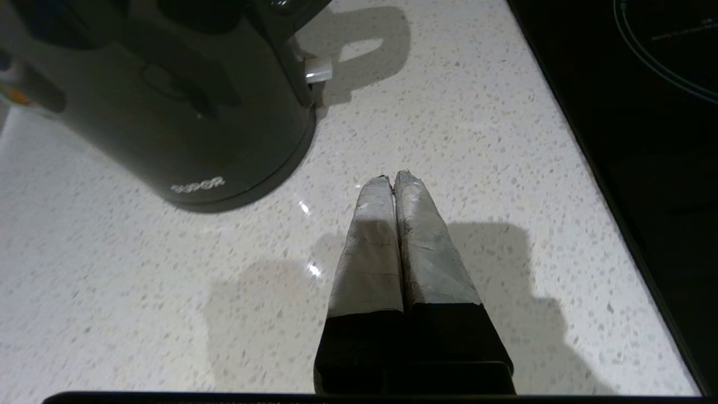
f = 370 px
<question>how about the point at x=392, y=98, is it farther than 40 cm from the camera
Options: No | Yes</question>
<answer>No</answer>
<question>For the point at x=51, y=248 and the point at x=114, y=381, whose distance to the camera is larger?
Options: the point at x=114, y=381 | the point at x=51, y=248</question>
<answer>the point at x=51, y=248</answer>
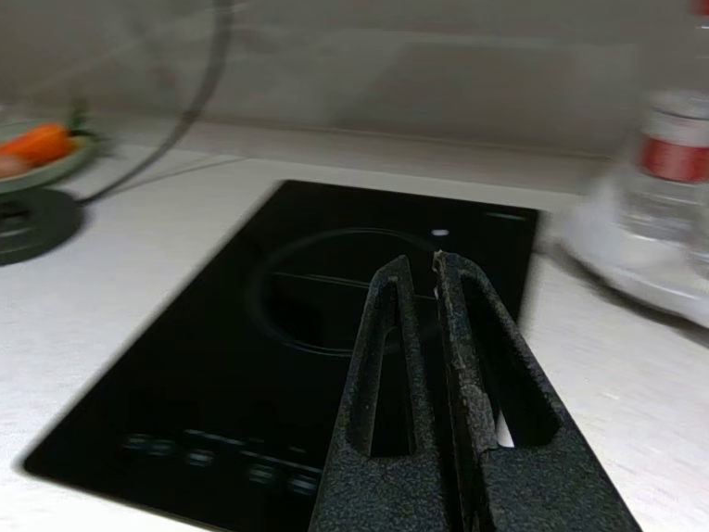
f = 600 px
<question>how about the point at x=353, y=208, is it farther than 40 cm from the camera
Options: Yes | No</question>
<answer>Yes</answer>
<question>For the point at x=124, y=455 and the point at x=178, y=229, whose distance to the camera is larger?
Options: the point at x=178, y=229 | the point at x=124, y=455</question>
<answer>the point at x=178, y=229</answer>
